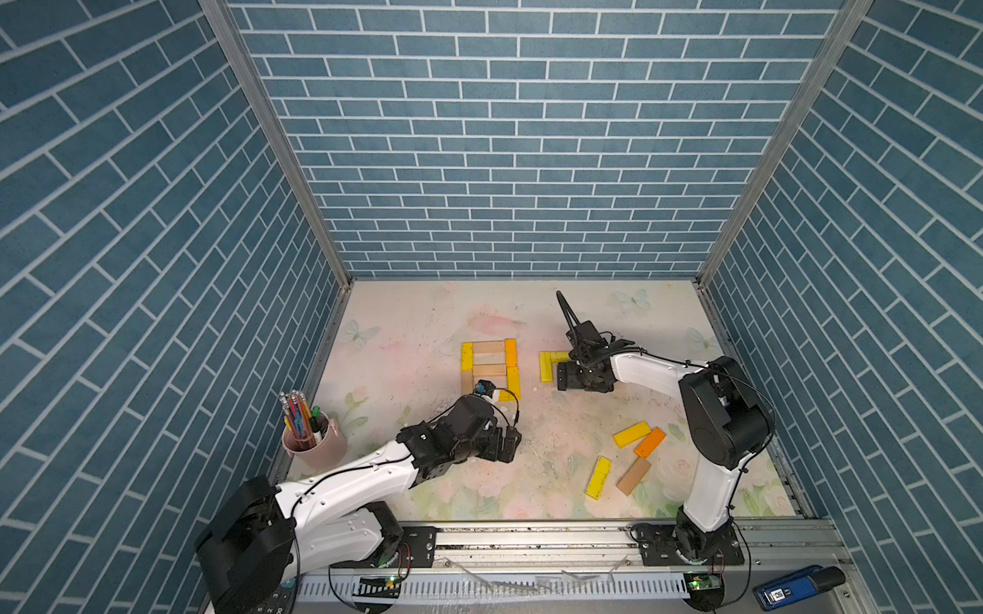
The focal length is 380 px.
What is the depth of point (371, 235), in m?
1.135
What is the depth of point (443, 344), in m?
1.076
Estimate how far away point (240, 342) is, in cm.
78.2
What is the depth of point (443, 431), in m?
0.634
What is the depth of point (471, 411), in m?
0.625
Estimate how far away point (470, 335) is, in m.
1.099
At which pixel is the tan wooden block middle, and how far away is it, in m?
(466, 377), 0.996 m
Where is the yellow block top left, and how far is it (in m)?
(467, 349), 1.047 m
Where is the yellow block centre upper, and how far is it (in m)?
(513, 377), 0.994 m
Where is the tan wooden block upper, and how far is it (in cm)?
(479, 347), 105.6 cm
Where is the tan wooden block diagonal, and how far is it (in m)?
(478, 369), 1.012 m
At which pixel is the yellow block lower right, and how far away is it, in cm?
(595, 483), 82.9 cm
